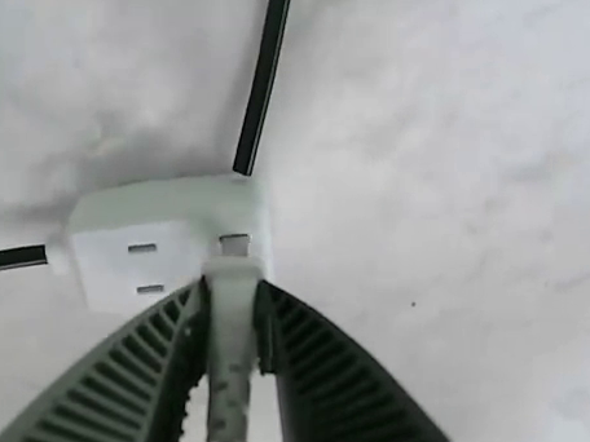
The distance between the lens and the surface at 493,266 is 18.6cm.
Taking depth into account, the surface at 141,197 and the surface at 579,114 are 12.2cm apart.
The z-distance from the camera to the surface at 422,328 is 19.4cm.
